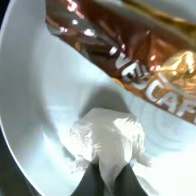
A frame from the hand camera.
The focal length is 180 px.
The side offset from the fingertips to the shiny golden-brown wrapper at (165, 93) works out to 0.029 metres to the right.
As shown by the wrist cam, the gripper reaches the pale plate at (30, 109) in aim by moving up.
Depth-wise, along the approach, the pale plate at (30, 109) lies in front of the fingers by 0.023 metres.
